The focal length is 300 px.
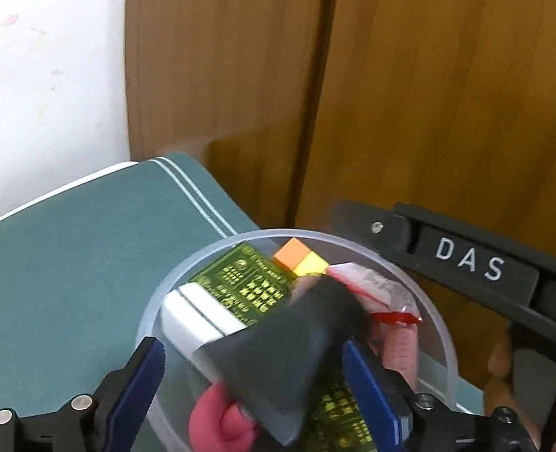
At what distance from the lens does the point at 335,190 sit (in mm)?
280

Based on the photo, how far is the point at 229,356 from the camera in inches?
5.51

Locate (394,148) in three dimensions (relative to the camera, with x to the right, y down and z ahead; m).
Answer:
(0.093, -0.064, 0.226)

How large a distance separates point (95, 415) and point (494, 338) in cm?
31.3

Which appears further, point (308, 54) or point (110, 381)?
point (308, 54)

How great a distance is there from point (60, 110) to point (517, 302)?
0.596 meters

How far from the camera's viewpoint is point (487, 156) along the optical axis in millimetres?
177

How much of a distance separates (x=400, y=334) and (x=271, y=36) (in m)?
0.280

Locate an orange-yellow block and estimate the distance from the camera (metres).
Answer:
(298,259), 0.239 metres

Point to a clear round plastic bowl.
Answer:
[440,326]

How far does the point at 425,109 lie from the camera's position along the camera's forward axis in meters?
0.196

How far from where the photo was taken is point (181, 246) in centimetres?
26.9

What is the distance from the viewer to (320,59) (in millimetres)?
232

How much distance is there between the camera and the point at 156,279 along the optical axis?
0.239 m

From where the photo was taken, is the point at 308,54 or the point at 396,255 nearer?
the point at 396,255

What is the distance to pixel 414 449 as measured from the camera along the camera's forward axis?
2.20 inches

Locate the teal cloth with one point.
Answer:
(9, 307)

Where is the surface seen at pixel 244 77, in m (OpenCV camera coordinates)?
(-0.032, -0.156, 0.290)

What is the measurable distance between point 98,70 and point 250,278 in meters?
0.479

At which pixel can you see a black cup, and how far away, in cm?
(283, 357), 14.3 cm
